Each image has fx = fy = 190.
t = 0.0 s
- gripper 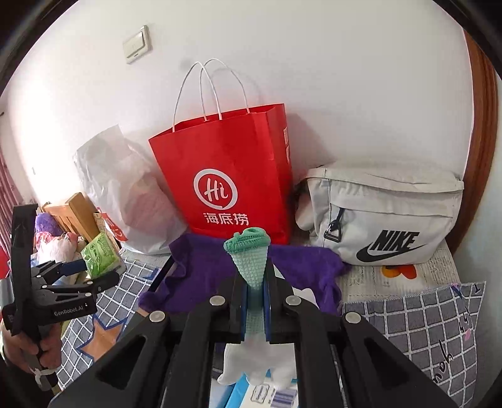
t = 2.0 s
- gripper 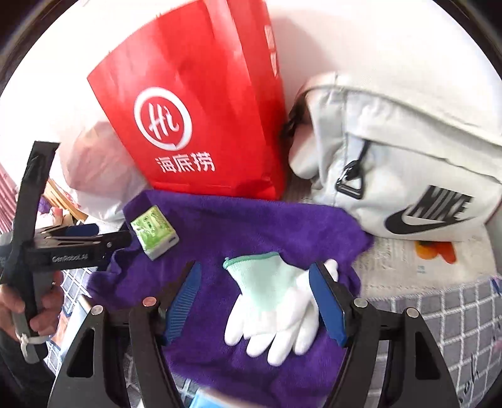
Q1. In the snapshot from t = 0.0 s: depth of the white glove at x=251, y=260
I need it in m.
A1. 0.099 m

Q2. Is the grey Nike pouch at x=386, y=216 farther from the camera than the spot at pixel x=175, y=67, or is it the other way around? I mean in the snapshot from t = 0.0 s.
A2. the spot at pixel x=175, y=67

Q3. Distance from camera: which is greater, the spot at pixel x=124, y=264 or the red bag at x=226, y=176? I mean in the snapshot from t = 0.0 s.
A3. the red bag at x=226, y=176

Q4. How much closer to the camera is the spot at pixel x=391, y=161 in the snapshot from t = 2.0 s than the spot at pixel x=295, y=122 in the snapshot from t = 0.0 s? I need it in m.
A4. 0.195 m

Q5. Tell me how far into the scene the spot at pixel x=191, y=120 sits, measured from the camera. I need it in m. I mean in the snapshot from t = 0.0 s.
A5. 0.370 m

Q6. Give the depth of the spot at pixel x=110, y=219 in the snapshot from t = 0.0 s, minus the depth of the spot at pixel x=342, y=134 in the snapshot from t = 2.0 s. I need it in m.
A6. 0.177 m

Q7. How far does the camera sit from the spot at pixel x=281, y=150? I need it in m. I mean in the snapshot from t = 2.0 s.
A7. 0.233 m

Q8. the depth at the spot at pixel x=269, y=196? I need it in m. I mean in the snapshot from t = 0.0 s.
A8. 0.316 m

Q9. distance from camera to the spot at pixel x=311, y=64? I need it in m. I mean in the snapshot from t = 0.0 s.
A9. 0.261 m

